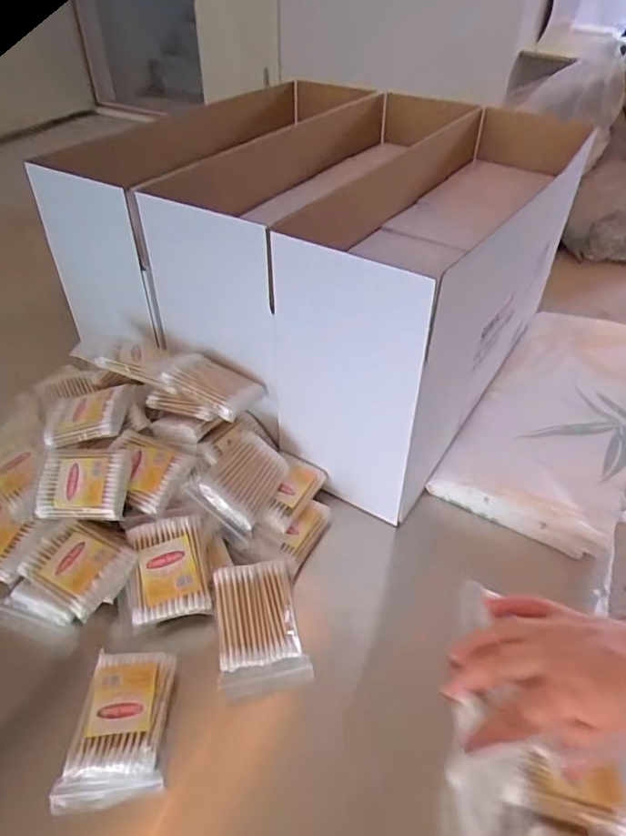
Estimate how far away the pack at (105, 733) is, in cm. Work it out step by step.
Edge pixels: (119, 653), (101, 810)
True size ≈ 10.1 cm
Size in pixels = √((119 − 101)² + (810 − 653)²) = 158 px
Focal length ≈ 550 px
Distance from the camera = focal length × true size / size in pixels = 550 × 10.1 / 158 = 35.2 cm
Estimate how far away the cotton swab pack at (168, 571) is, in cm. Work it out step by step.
Edge pixels: (168, 517), (168, 621)
True size ≈ 7.7 cm
Size in pixels = 621 − 517 = 104 px
Distance from the camera = focal length × true size / size in pixels = 550 × 7.7 / 104 = 40.7 cm
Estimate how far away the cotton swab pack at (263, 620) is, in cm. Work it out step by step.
Edge pixels: (246, 564), (269, 691)
True size ≈ 9.3 cm
Size in pixels = √((269 − 246)² + (691 − 564)²) = 129 px
Distance from the camera = focal length × true size / size in pixels = 550 × 9.3 / 129 = 39.7 cm
